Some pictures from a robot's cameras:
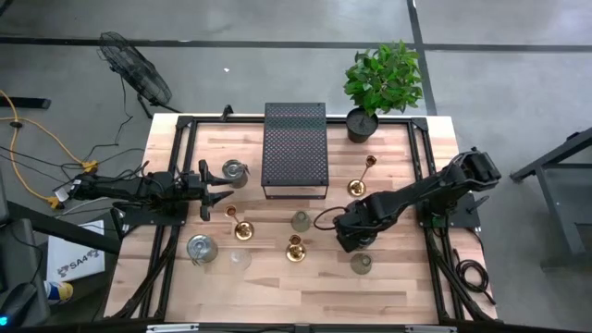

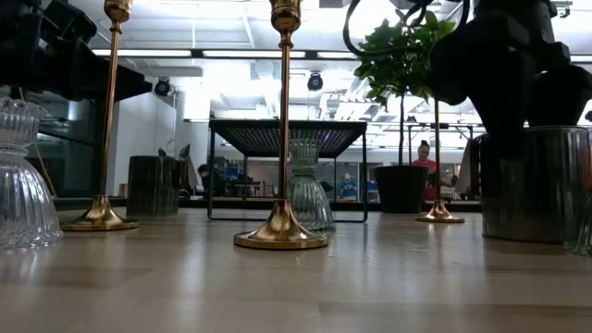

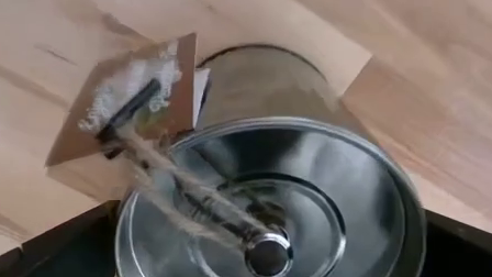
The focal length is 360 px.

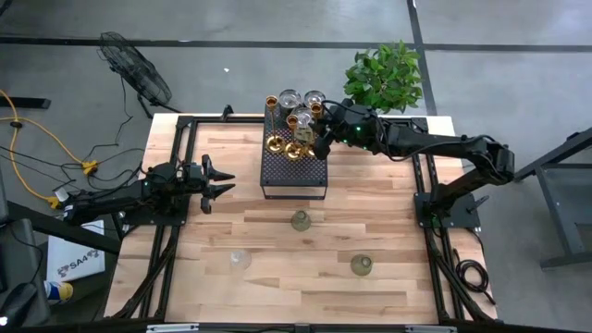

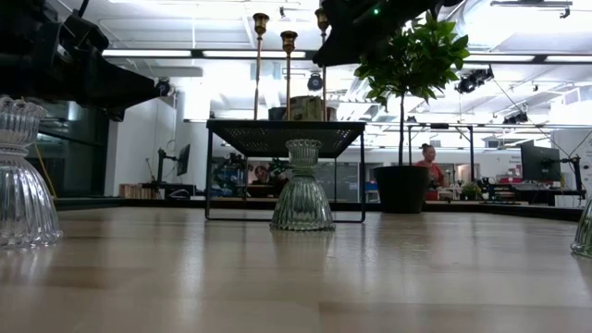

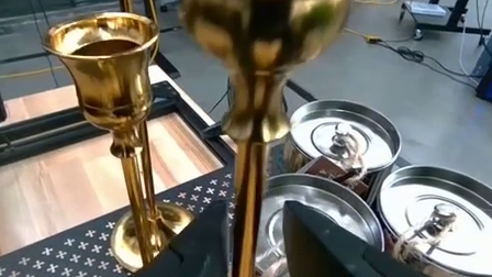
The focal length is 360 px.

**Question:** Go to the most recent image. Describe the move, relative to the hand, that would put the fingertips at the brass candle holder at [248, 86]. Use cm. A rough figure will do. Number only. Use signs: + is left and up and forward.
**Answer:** 1, 4, -2

